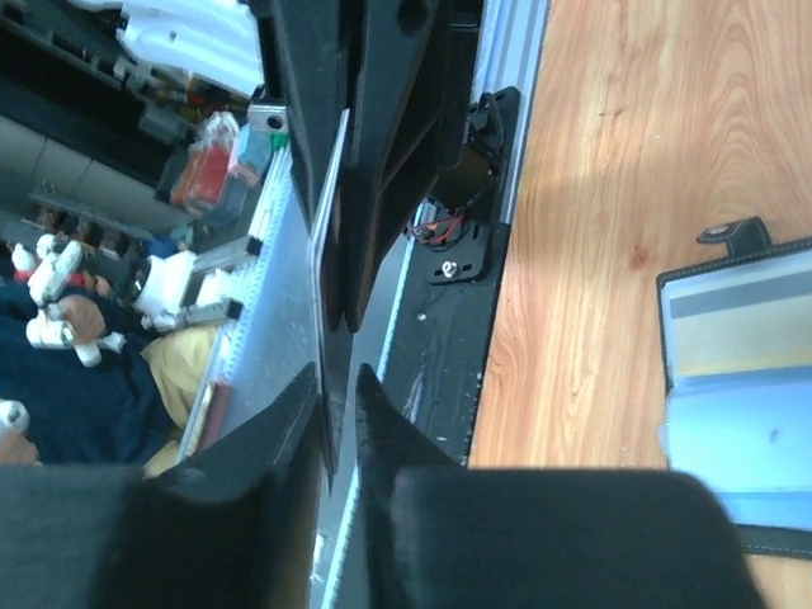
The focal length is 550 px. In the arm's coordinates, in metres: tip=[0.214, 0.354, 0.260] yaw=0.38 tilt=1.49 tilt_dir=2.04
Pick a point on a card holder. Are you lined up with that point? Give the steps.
Card holder: pixel (782, 341)
Going straight down, the gripper lands at: (696, 509)
Gap right in the picture ≈ 0.068 m
Gap up in the picture ≈ 0.069 m
Picture right, in the arm's axes = (cos(yaw), sin(yaw)) = (cos(0.38), sin(0.38)) = (0.929, 0.371)
Picture up, in the arm's axes = (-sin(yaw), cos(yaw)) = (-0.371, 0.929)
Move = gap right * picture right + gap up * picture up = 0.068 * (0.929, 0.371) + 0.069 * (-0.371, 0.929) = (0.038, 0.089) m
New position = tip + move = (0.214, 0.354) + (0.038, 0.089) = (0.252, 0.443) m
Length of the move = sqrt(0.038^2 + 0.089^2) = 0.097 m
Lined up (within 0.02 m)? 0.097 >= 0.02, so no
